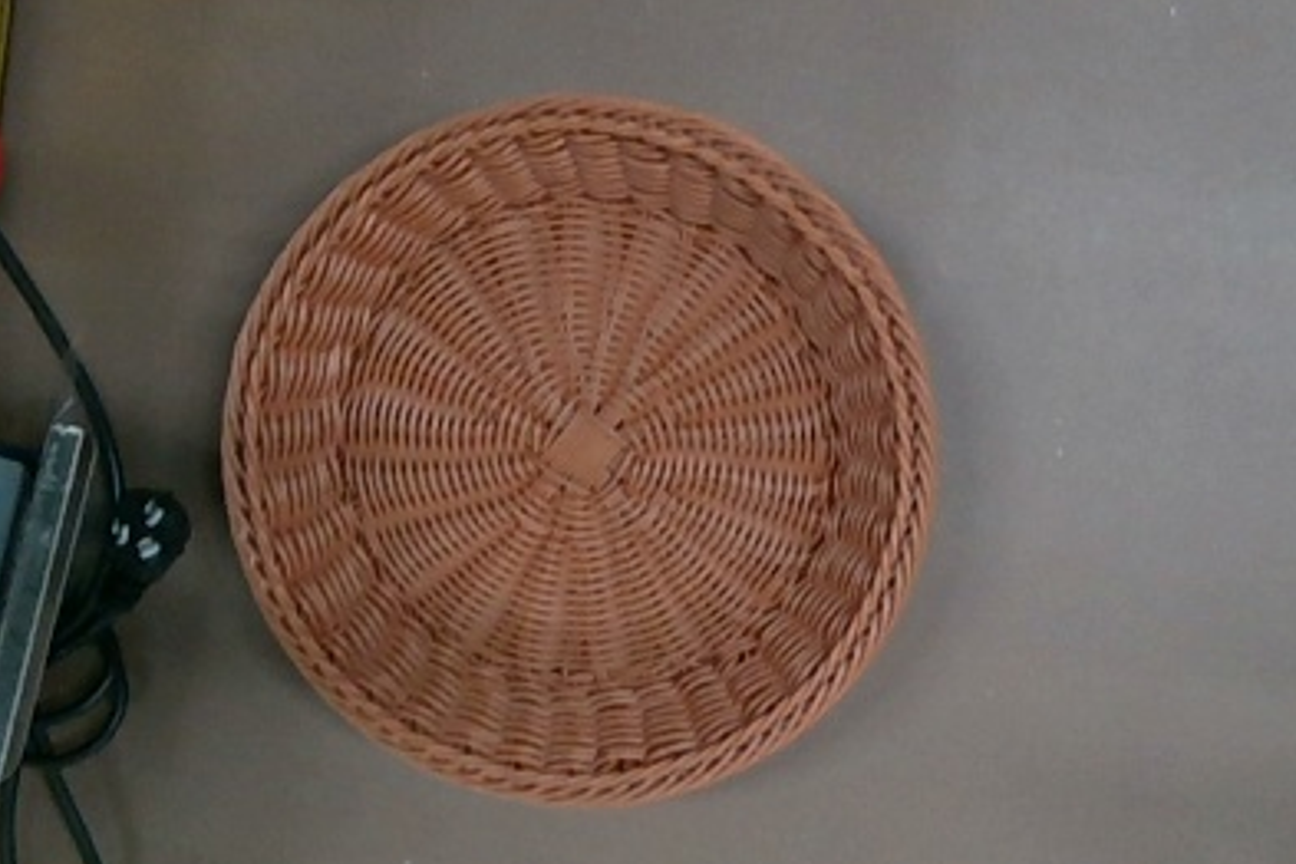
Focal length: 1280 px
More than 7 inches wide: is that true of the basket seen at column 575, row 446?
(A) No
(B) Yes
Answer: B
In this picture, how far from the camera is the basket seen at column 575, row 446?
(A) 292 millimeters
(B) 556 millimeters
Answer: B
